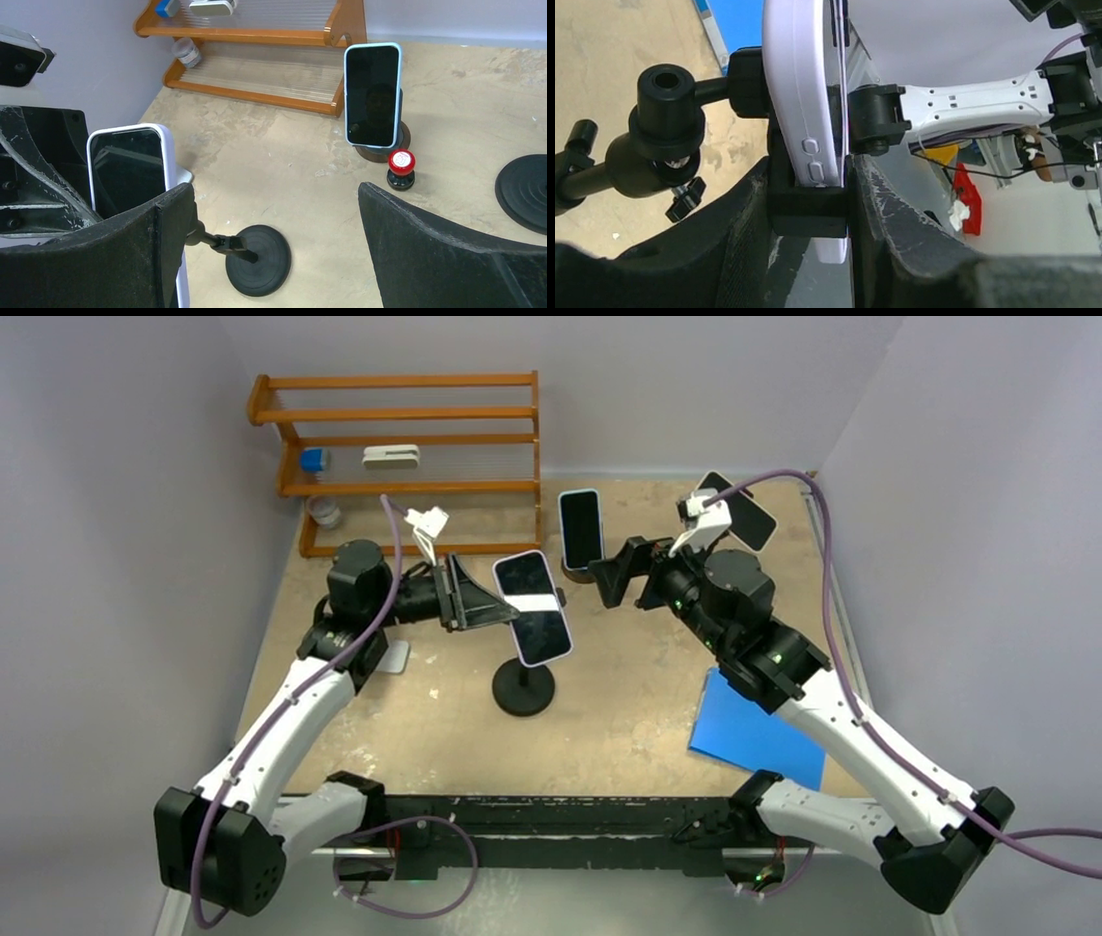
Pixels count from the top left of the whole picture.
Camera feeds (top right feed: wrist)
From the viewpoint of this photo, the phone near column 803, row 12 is nine centimetres away.
